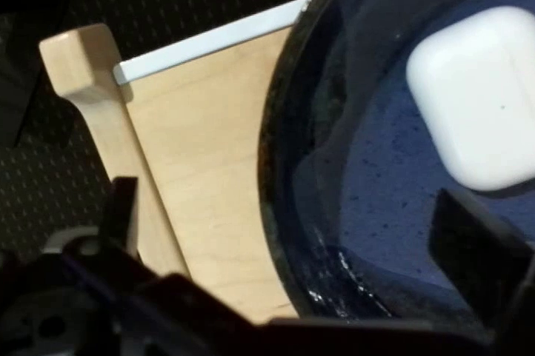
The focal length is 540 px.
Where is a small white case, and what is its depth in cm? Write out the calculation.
Location: (496, 100)
Endpoints: (461, 20), (529, 180)
Size in the image = √((529 - 461)² + (180 - 20)²) = 174 px
Real size ≈ 6.4 cm
Depth = focal length × real size / size in the image = 540 × 6.4 / 174 = 19.9 cm
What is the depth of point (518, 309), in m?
0.093
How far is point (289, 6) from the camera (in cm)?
21.1
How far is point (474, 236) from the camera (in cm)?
13.9
